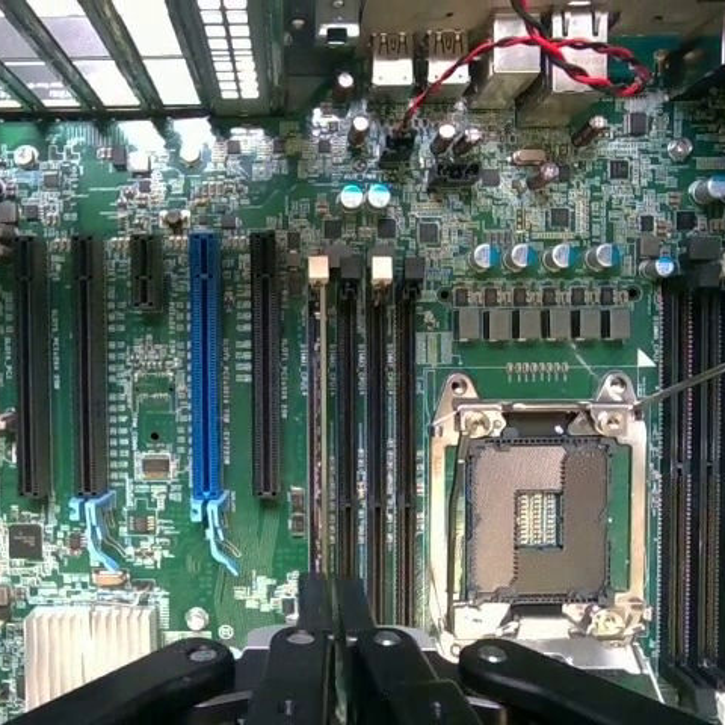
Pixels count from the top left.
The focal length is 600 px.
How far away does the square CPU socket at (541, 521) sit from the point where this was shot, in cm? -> 20.9 centimetres.
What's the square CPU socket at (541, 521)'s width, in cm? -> 4.9 centimetres.
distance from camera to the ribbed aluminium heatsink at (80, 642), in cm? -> 20.6 centimetres.
